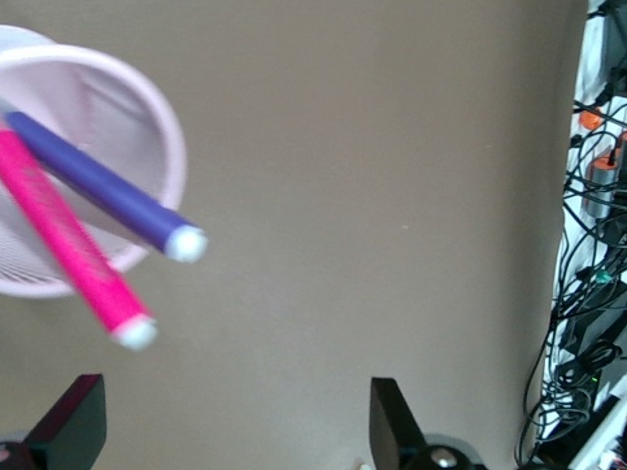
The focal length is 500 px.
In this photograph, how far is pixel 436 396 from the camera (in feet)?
2.351

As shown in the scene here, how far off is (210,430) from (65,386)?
0.151 metres

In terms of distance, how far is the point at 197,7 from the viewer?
0.893ft

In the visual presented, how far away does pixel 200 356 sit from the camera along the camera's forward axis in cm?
38.5

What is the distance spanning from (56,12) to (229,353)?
275mm

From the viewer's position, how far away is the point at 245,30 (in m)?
0.298

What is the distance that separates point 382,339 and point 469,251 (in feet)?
0.494

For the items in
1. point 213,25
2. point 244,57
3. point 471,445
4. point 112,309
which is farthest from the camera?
point 471,445

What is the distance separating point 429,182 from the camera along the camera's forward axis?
1.608 ft

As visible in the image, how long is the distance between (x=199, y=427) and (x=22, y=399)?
15.7 cm

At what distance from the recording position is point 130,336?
0.137 m

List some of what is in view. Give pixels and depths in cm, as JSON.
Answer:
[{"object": "magenta pen", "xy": [53, 229], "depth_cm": 15.1}, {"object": "purple pen", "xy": [98, 187], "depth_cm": 16.8}]

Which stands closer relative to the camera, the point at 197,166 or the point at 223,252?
the point at 197,166

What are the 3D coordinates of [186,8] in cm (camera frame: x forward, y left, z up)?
(26.8, 7.1, 12.6)

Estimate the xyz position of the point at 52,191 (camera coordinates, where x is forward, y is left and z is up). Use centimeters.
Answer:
(16.2, 8.8, 1.5)

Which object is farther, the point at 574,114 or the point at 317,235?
the point at 574,114

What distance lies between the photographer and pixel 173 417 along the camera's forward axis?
0.392 metres

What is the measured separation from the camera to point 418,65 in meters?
0.414
